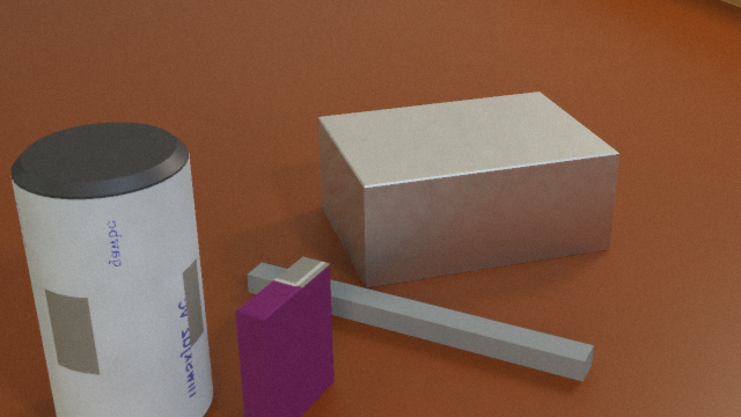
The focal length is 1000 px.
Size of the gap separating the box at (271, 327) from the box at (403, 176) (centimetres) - 7.9 centimeters
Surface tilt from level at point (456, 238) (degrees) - 90 degrees
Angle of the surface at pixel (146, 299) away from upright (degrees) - 0 degrees
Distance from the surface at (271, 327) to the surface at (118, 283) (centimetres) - 6.1 centimeters
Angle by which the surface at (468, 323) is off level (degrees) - 0 degrees
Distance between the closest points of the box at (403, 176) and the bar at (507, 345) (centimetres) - 1.5 centimeters
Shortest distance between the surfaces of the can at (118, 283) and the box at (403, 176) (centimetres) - 10.6 centimeters
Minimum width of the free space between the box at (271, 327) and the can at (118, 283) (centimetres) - 2.0 centimeters
